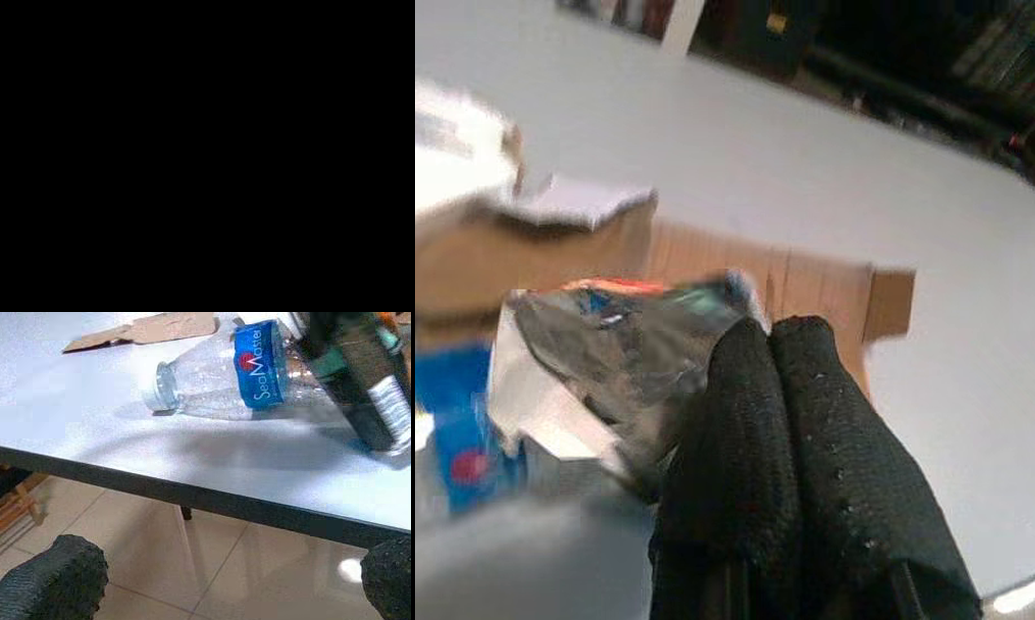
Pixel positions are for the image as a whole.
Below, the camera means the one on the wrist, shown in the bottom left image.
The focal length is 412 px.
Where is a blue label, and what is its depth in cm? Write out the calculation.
Position in the image: (242, 372)
Opposite edges: (253, 324), (268, 408)
Apparent size = sqrt((268 - 253)^2 + (408 - 324)^2) = 85 px
True size ≈ 4.8 cm
Distance = focal length * true size / apparent size = 412 * 4.8 / 85 = 23.3 cm
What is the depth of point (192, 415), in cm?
26.7
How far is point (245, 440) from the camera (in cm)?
23.7
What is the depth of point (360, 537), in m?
0.184
